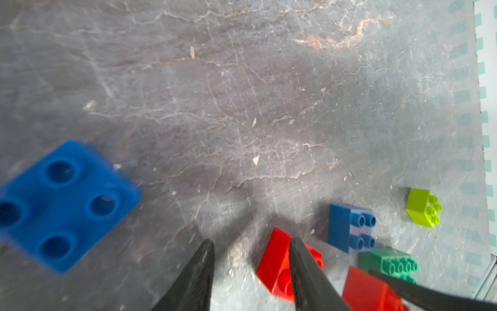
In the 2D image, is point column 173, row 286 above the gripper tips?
No
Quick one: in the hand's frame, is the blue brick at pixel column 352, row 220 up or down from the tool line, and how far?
Down by 0.021 m
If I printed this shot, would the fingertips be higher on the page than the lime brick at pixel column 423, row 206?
No
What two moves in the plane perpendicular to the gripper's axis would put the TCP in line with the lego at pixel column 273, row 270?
Right by 0.015 m, down by 0.021 m
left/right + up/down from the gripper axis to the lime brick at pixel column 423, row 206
Right by 0.208 m, down by 0.060 m
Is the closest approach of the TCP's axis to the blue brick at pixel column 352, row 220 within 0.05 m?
No
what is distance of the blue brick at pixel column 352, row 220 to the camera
0.139 m
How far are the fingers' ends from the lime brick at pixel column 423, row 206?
0.236 m
